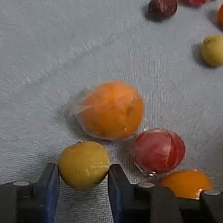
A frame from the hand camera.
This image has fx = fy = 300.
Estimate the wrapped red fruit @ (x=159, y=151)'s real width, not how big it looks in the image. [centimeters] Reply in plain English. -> Side to side, the width of the wrapped red fruit @ (x=159, y=151) is about 3.3 centimeters.
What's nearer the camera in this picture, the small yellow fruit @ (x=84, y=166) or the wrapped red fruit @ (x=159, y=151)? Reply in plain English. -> Comparing the small yellow fruit @ (x=84, y=166) with the wrapped red fruit @ (x=159, y=151), the nearer to the camera is the small yellow fruit.
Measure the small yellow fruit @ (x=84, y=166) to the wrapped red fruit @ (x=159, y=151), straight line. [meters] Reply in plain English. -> The distance of the small yellow fruit @ (x=84, y=166) from the wrapped red fruit @ (x=159, y=151) is about 0.053 meters.
